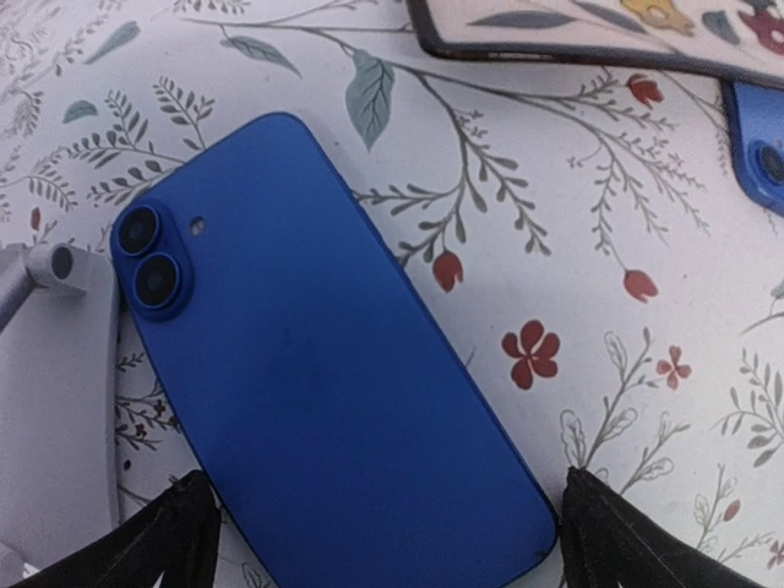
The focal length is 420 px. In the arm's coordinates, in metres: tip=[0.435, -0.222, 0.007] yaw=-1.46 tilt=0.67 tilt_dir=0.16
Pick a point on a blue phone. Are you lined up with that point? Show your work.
Blue phone: at (349, 444)
Where the gripper would land if it went straight down: (389, 499)
Gap right in the image ≈ -0.009 m
Gap up in the image ≈ 0.014 m
Image right, in the arm's axes = (cos(yaw), sin(yaw)) = (cos(-1.46), sin(-1.46)) = (0.111, -0.994)
Image up, in the arm's axes = (-sin(yaw), cos(yaw)) = (0.994, 0.111)
Move = gap right · image right + gap up · image up = -0.009 · (0.111, -0.994) + 0.014 · (0.994, 0.111) = (0.013, 0.010) m
New position = tip + move = (0.435, -0.222) + (0.013, 0.010) = (0.448, -0.212) m
Length of the move = √(0.013² + 0.010²) = 0.016 m
Lined up (within 0.02 m)? 0.016 < 0.02, so yes
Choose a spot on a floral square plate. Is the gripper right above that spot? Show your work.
Floral square plate: at (714, 37)
Where the gripper would land if it went straight down: (389, 499)
Gap right in the image ≈ 0.133 m
Gap up in the image ≈ 0.153 m
Image right, in the arm's axes = (cos(yaw), sin(yaw)) = (cos(-1.46), sin(-1.46)) = (0.111, -0.994)
Image up, in the arm's axes = (-sin(yaw), cos(yaw)) = (0.994, 0.111)
Move = gap right · image right + gap up · image up = 0.133 · (0.111, -0.994) + 0.153 · (0.994, 0.111) = (0.167, -0.115) m
New position = tip + move = (0.435, -0.222) + (0.167, -0.115) = (0.602, -0.337) m
Length of the move = √(0.167² + (-0.115)²) = 0.203 m
Lined up (within 0.02 m)? 0.203 ≥ 0.02, so no
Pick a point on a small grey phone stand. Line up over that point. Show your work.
Small grey phone stand: at (58, 288)
Where the gripper would land if it went straight down: (389, 499)
Gap right in the image ≈ -0.099 m
Gap up in the image ≈ 0.051 m
Image right, in the arm's axes = (cos(yaw), sin(yaw)) = (cos(-1.46), sin(-1.46)) = (0.111, -0.994)
Image up, in the arm's axes = (-sin(yaw), cos(yaw)) = (0.994, 0.111)
Move = gap right · image right + gap up · image up = -0.099 · (0.111, -0.994) + 0.051 · (0.994, 0.111) = (0.040, 0.104) m
New position = tip + move = (0.435, -0.222) + (0.040, 0.104) = (0.475, -0.118) m
Length of the move = √(0.040² + 0.104²) = 0.111 m
Lined up before moving (within 0.02 m)? 0.111 ≥ 0.02, so no
